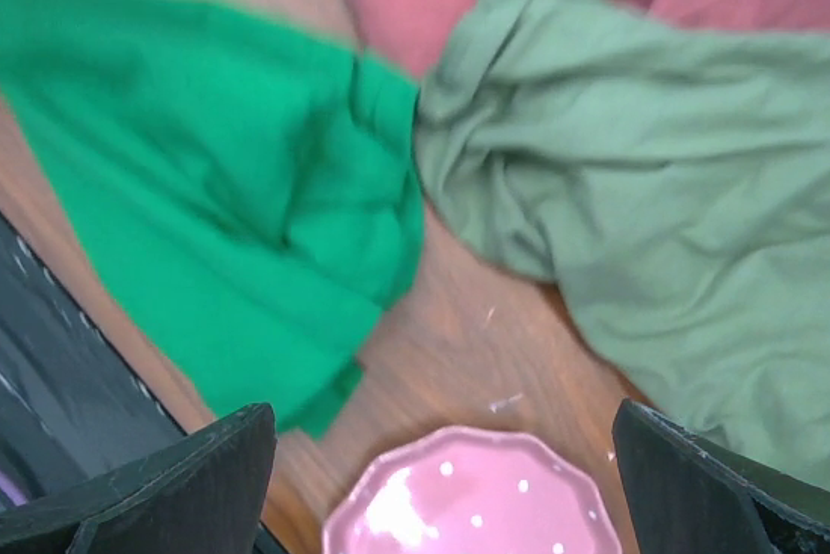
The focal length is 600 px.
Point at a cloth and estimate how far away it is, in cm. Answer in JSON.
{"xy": [222, 153], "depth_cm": 29.7}
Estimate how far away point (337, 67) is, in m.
0.338
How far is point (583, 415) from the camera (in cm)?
40.5
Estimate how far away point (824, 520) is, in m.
0.074
